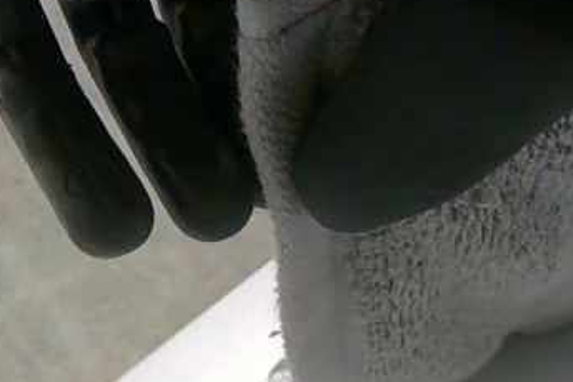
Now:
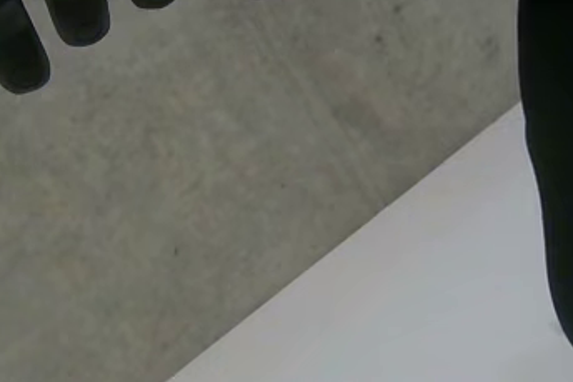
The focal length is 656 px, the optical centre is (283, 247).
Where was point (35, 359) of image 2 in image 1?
[89, 283]
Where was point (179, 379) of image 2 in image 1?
[223, 304]
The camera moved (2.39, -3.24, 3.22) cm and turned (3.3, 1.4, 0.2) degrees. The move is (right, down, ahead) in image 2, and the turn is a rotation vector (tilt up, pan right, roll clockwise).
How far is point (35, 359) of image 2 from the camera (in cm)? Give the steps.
Same point in image 1: (89, 283)
Lens distortion: small
Without the rotation = (89, 283) rotated by (-3.3, -1.4, -0.2) degrees = (71, 322)
Disparity in y = 322 - 359 = -37 px
Pixels from centre = 322 - 247 = 75 px
Depth = (focal length × move down - pixels from centre × move ahead) / disparity = (656 × (-3.24) - 75 × 3.22) / (-37) = (-2125.44 - 241.5) / (-37) = -2366.94 / (-37) = 64.0 cm
